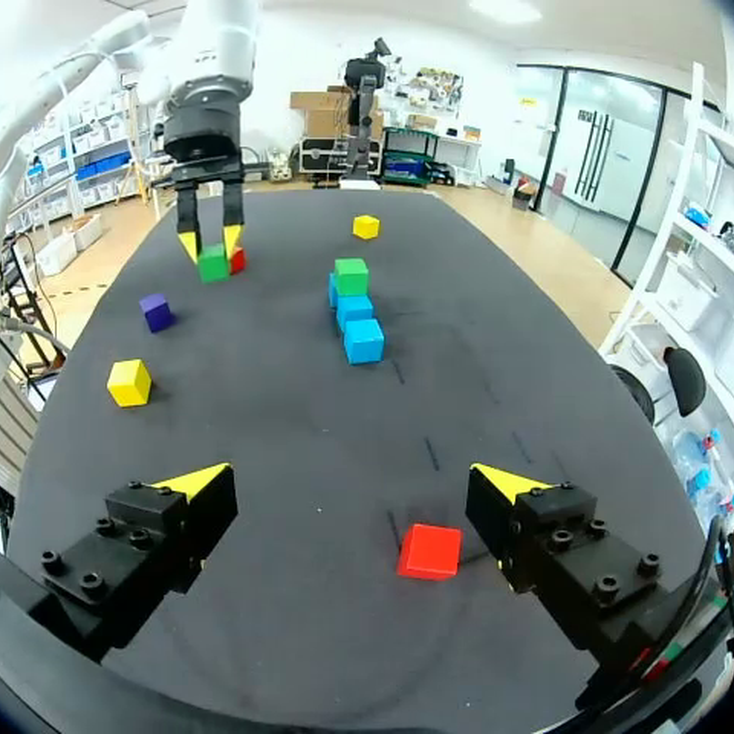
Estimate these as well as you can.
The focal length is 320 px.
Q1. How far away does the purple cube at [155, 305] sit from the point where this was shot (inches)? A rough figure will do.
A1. Around 12 inches.

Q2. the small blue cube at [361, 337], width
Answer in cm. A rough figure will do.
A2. Around 4 centimetres.

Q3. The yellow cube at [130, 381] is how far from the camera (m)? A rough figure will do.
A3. Around 0.22 metres.

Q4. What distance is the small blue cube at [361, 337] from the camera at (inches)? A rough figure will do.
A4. Around 11 inches.

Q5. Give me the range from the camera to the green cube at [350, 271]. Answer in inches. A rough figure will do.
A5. Around 12 inches.

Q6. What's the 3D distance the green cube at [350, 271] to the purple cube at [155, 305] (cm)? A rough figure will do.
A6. Around 22 centimetres.

